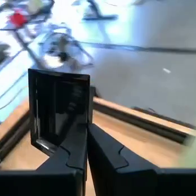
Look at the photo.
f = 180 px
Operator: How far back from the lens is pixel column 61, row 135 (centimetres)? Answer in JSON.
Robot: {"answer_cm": 12}
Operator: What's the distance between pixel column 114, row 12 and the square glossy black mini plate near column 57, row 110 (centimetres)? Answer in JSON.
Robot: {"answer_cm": 341}
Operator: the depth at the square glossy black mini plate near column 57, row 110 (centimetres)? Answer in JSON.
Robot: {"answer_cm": 11}
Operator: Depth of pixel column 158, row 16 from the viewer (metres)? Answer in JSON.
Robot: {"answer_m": 2.56}
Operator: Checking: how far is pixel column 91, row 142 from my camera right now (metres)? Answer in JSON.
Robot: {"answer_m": 0.09}
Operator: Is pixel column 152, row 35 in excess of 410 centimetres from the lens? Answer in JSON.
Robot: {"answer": false}
